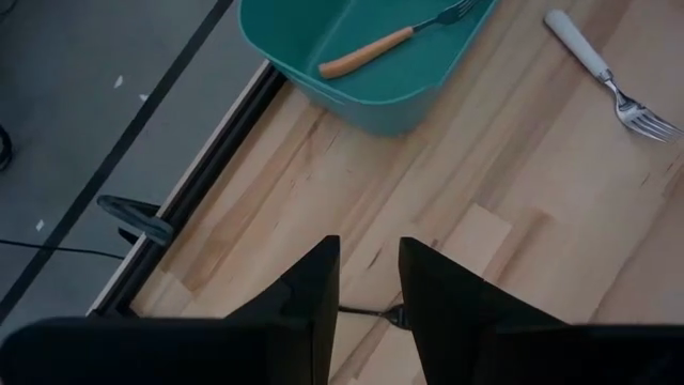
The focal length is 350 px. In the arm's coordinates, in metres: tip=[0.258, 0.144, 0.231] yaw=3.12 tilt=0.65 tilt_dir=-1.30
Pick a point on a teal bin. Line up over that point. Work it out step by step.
Teal bin: at (305, 32)
Going straight down, the gripper lands at: (409, 281)
Offset right in the picture ≈ -0.096 m
Offset up in the picture ≈ 0.262 m
Picture right, in the arm's axes = (cos(yaw), sin(yaw)) = (cos(3.12), sin(3.12)) = (-1.000, 0.022)
Picture up, in the arm's axes = (-sin(yaw), cos(yaw)) = (-0.022, -1.000)
Move = offset right · picture right + offset up · picture up = -0.096 · (-1.000, 0.022) + 0.262 · (-0.022, -1.000) = (0.090, -0.264) m
Goal = tip + move = (0.258, 0.144) + (0.090, -0.264) = (0.348, -0.120) m
Distance to move = √(0.090² + (-0.264)²) = 0.279 m
Lined up before moving (within 0.02 m)? 0.279 ≥ 0.02, so no
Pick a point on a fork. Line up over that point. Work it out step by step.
Fork: at (637, 117)
Going straight down, the gripper lands at: (409, 281)
Offset right in the picture ≈ 0.220 m
Offset up in the picture ≈ 0.148 m
Picture right, in the arm's axes = (cos(yaw), sin(yaw)) = (cos(3.12), sin(3.12)) = (-1.000, 0.022)
Picture up, in the arm's axes = (-sin(yaw), cos(yaw)) = (-0.022, -1.000)
Move = offset right · picture right + offset up · picture up = 0.220 · (-1.000, 0.022) + 0.148 · (-0.022, -1.000) = (-0.223, -0.143) m
Goal = tip + move = (0.258, 0.144) + (-0.223, -0.143) = (0.035, 0.001) m
Distance to move = √((-0.223)² + (-0.143)²) = 0.265 m
Lined up before moving (within 0.02 m)? 0.265 ≥ 0.02, so no
